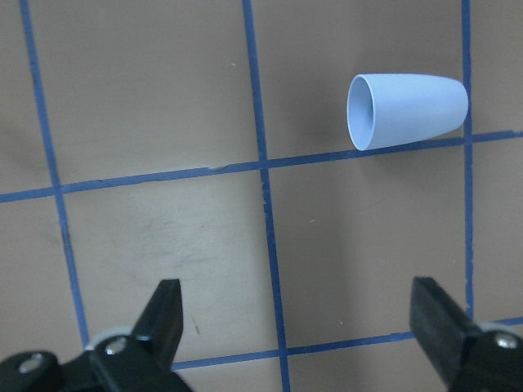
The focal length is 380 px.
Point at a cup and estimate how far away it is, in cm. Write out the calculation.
Pixel: (395, 109)
Endpoints: (346, 112), (467, 108)
Size in pixels = √((467 − 346)² + (112 − 108)²) = 121 px
Physical size ≈ 12.2 cm
Depth = focal length × physical size ÷ size in pixels = 380 × 12.2 ÷ 121 = 38.3 cm
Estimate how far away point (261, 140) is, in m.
0.44
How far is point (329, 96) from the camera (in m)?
0.43
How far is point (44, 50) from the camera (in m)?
0.41
